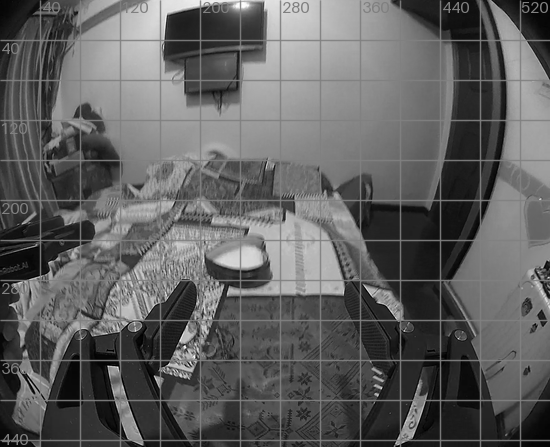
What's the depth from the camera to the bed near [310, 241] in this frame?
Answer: About 388 millimeters
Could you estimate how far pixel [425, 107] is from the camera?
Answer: About 1262 millimeters
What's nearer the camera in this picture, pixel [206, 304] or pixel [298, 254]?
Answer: Pixel [206, 304]
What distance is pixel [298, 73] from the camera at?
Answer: About 1214 millimeters
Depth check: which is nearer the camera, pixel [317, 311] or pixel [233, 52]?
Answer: Pixel [317, 311]
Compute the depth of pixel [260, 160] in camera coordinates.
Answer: About 993 millimeters
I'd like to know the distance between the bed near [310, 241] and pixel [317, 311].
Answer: About 170 millimeters
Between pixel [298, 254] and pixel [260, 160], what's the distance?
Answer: About 746 millimeters
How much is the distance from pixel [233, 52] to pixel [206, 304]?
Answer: About 1538 millimeters
